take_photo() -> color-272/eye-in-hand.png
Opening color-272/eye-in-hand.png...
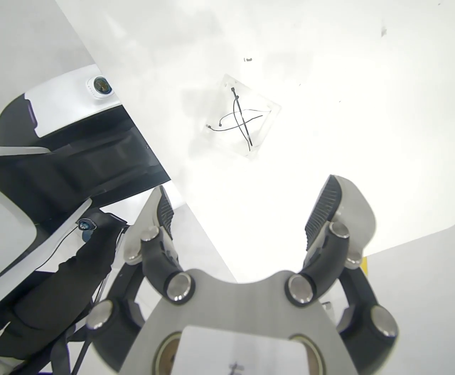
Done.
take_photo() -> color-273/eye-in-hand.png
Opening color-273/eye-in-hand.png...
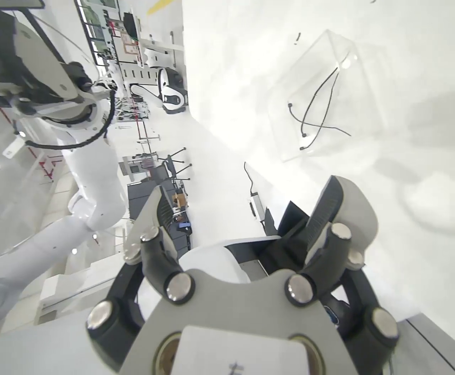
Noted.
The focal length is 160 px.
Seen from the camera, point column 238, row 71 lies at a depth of 12 inches.
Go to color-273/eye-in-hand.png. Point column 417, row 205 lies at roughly 5 inches from the camera.
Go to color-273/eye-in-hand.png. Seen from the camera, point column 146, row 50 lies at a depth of 99 inches.
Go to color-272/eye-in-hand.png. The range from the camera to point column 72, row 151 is 21 inches.
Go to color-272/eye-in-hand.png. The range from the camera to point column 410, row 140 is 12 inches.
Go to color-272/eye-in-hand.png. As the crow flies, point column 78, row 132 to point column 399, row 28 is 35 inches.
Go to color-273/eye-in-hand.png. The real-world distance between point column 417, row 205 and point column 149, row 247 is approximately 8 inches.
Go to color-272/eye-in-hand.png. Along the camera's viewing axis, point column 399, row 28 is 9 inches out.
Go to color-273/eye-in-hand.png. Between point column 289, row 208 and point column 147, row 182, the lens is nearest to point column 289, row 208.
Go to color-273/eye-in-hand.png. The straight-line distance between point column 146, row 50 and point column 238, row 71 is 126 inches.
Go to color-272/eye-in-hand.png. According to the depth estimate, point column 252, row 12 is 9 inches from the camera.
